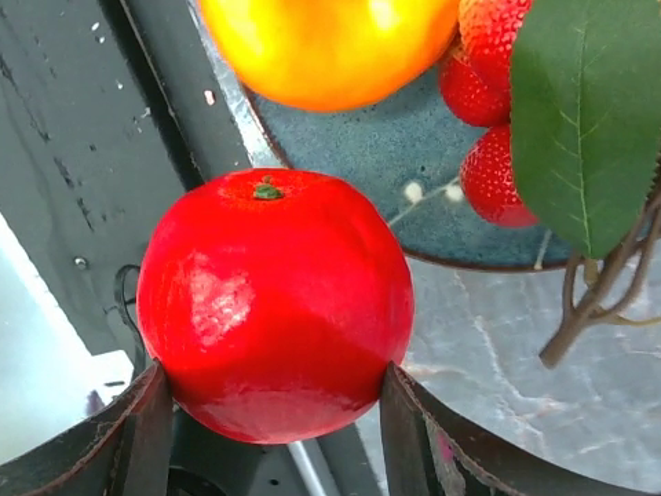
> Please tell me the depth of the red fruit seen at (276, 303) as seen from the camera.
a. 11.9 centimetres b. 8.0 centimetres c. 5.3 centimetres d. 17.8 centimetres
a
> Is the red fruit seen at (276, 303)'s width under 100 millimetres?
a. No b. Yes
b
